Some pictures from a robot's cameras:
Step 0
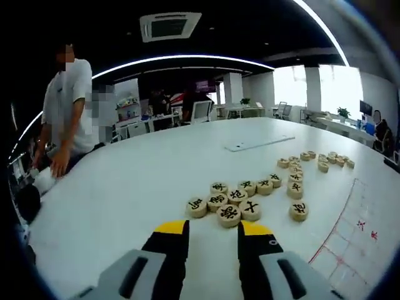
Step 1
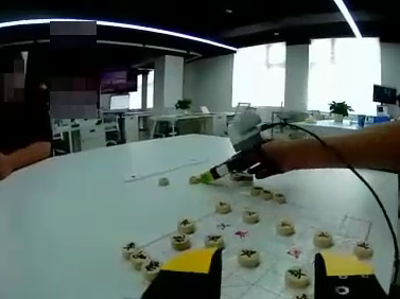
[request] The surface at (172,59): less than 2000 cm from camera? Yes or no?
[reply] Yes.
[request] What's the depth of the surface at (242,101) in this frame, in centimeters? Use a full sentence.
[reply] The distance from the camera to the surface at (242,101) comes out to 590.6 cm.
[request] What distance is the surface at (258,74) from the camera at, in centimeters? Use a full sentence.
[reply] Seen from the camera, the surface at (258,74) lies at a depth of 547.8 cm.
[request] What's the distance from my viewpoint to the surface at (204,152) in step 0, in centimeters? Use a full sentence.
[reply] The depth of the surface at (204,152) in step 0 is 34.8 cm.
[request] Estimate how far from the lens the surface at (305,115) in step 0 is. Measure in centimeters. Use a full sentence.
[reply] The range from the camera to the surface at (305,115) in step 0 is 348.7 cm.
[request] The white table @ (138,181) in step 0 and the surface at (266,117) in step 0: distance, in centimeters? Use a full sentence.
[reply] Between the white table @ (138,181) in step 0 and the surface at (266,117) in step 0, the distance is 109.3 cm.
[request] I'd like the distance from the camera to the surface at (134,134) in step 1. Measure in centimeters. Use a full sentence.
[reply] The surface at (134,134) in step 1 is at a depth of 547.9 cm.
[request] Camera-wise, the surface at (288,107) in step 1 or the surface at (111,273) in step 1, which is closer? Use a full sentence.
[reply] Weighing the surface at (288,107) in step 1 against the surface at (111,273) in step 1 for camera distance, the nearer is the surface at (111,273) in step 1.
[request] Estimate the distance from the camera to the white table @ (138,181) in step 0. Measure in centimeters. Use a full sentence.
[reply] Relative to the camera, the white table @ (138,181) in step 0 sits at a depth of 23.4 cm.
